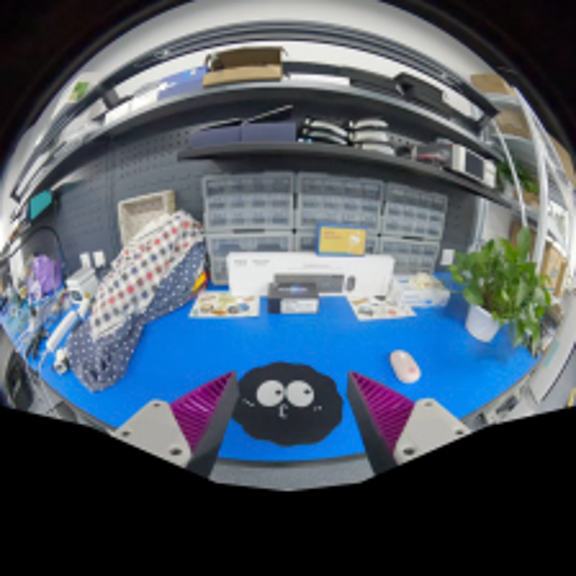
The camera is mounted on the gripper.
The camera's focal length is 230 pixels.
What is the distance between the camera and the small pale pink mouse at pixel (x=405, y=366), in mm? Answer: Depth: 417 mm.
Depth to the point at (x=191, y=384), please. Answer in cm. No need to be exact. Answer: Its depth is about 41 cm.
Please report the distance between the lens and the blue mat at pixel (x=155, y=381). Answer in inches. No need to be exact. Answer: The depth is 16 in.
